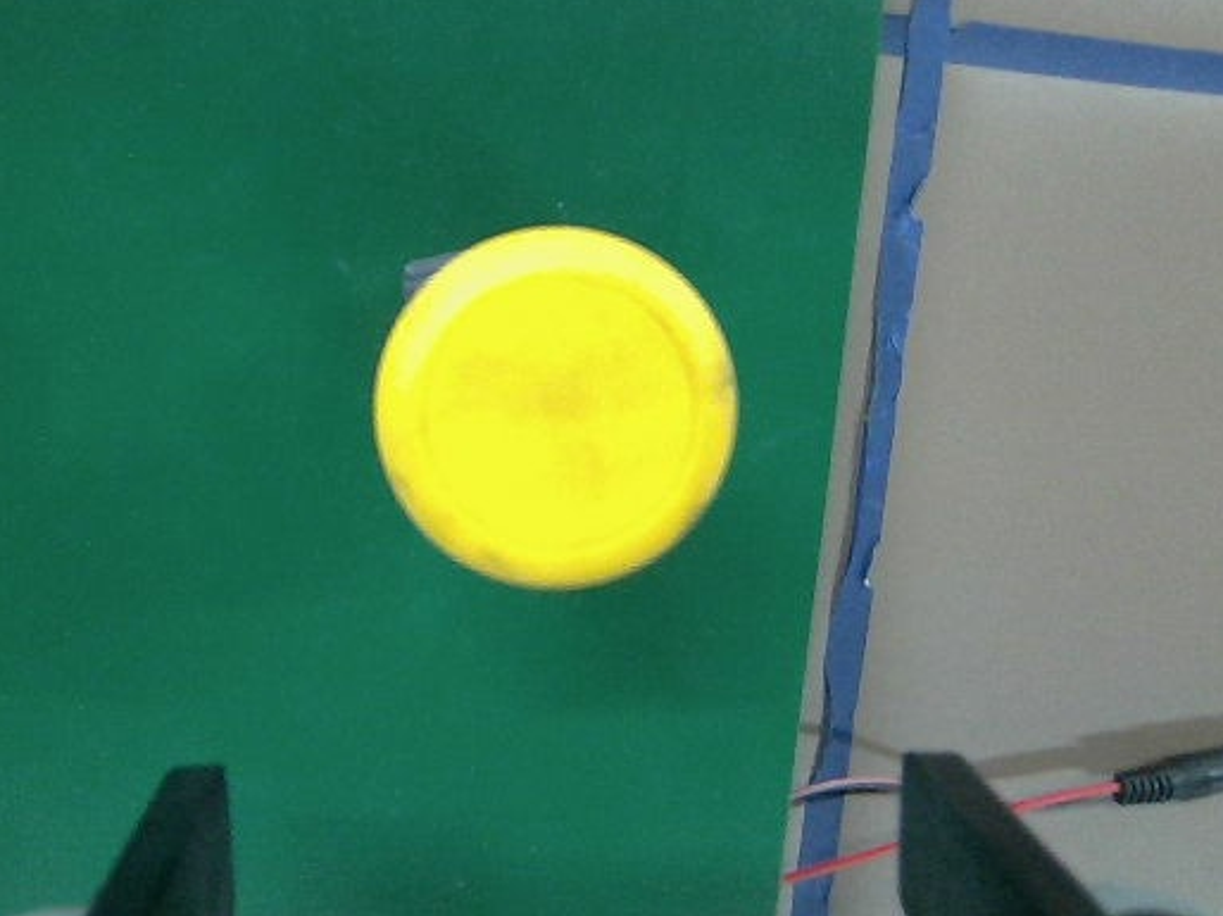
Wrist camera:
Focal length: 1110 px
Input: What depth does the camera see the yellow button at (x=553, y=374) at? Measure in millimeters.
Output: The yellow button at (x=553, y=374) appears at a camera distance of 144 millimeters.
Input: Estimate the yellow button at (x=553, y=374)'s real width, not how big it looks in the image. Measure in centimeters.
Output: For the yellow button at (x=553, y=374), the width is 4.8 centimeters.
